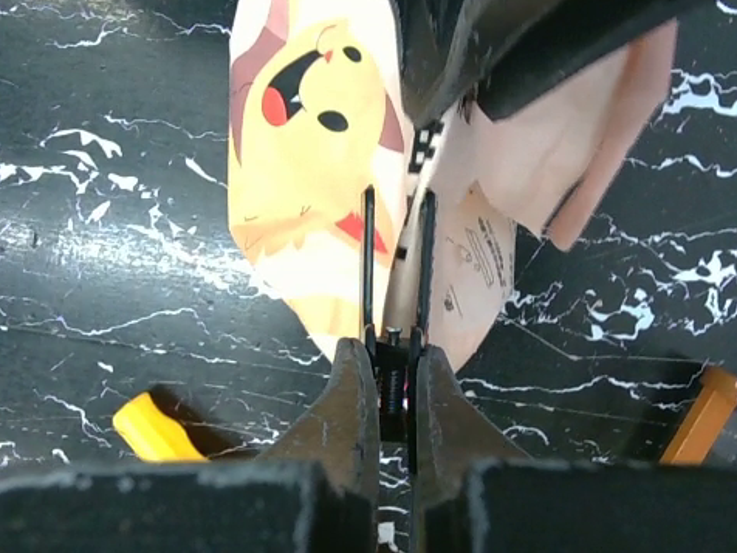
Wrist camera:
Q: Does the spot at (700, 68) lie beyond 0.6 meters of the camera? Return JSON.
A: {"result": false}
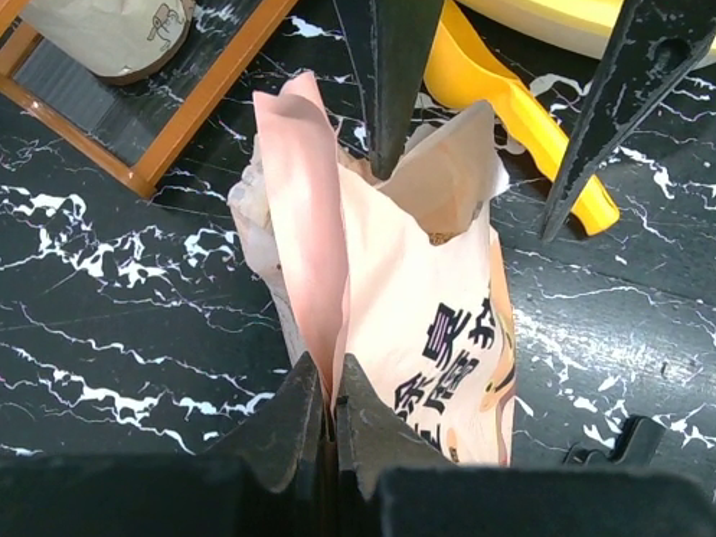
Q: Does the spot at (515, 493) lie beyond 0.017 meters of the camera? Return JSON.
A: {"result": true}
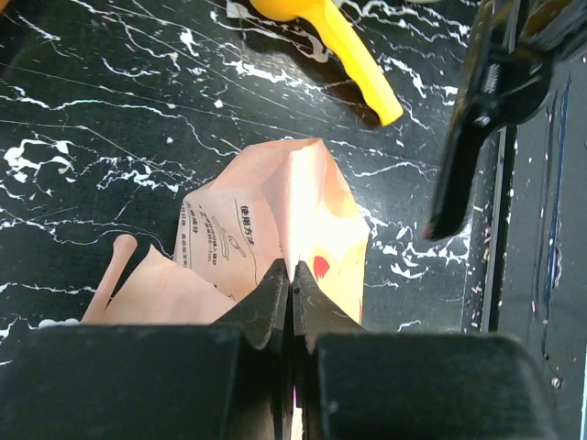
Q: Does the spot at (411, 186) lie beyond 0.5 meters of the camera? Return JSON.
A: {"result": false}
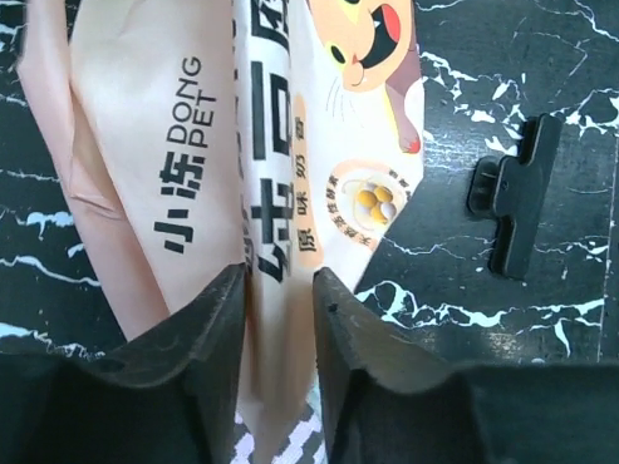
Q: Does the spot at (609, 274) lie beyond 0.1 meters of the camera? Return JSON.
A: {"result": true}
